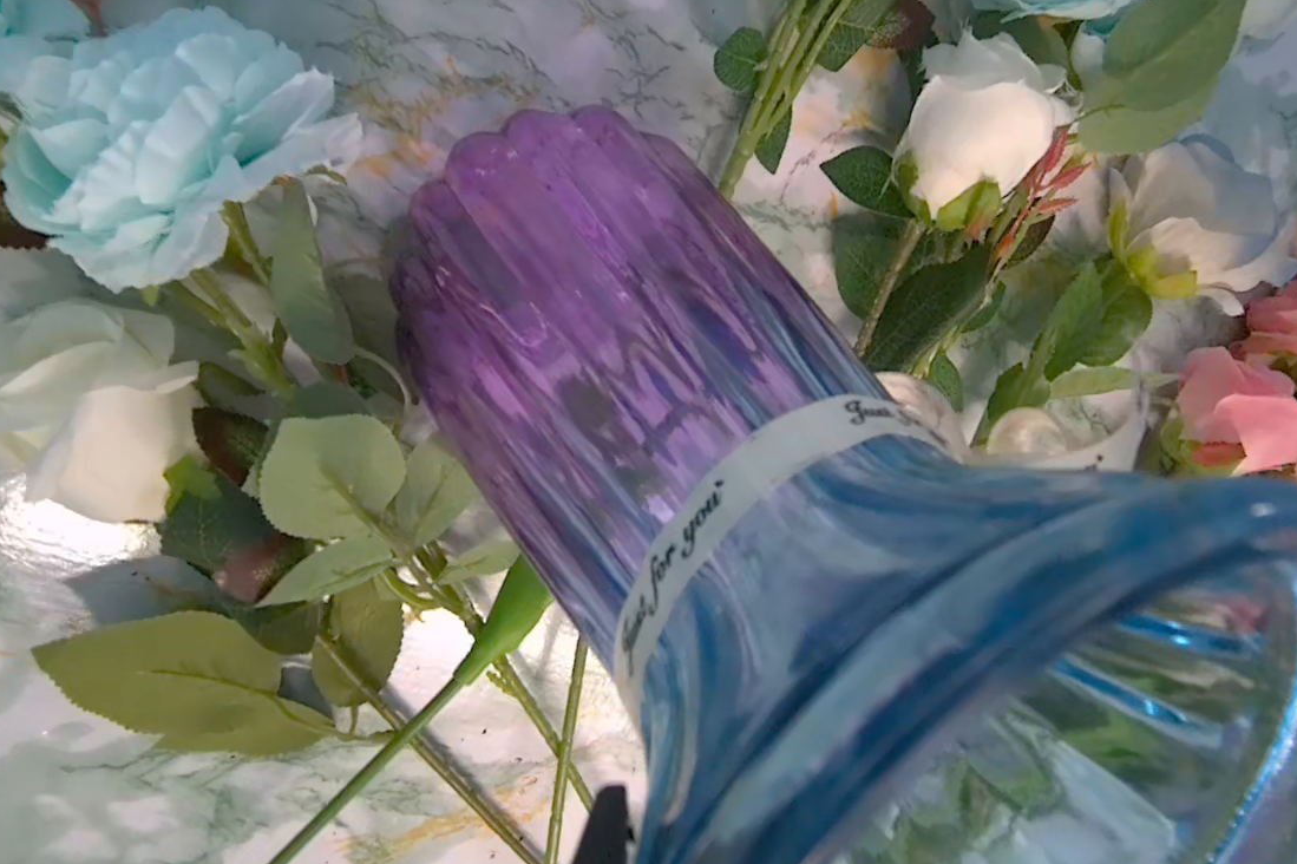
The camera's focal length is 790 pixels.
toward the blue flower seen at [182, 110], the camera-relative depth direction for the pink flower seen at [1244, 414]: closer
To place the blue flower seen at [182, 110] at the pink flower seen at [1244, 414], the robot would have to move it horizontally to the right in the image.
For the blue flower seen at [182, 110] versus the pink flower seen at [1244, 414] in the camera frame, the vertical direction is up.
